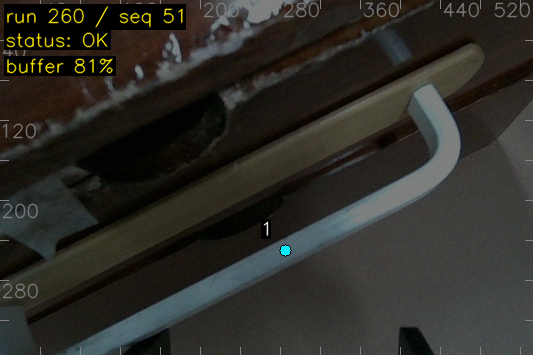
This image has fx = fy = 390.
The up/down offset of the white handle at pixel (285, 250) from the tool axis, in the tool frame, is 5.1 cm up.
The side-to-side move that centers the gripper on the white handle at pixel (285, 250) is 0.4 cm to the right.
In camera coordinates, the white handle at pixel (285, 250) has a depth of 12.0 cm.
